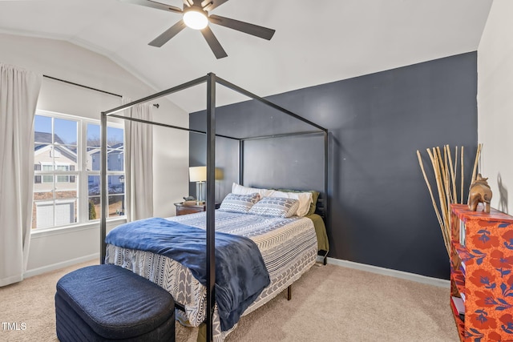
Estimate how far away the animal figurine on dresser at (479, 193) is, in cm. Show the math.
Endpoints: (480, 173), (474, 211)
Actual size ≈ 26.4 cm
Apparent size = sqrt((480 - 474)^2 + (211 - 173)^2) = 38 px
Focal length ≈ 250 px
Distance = focal length * actual size / apparent size = 250 * 26.4 / 38 = 173.7 cm
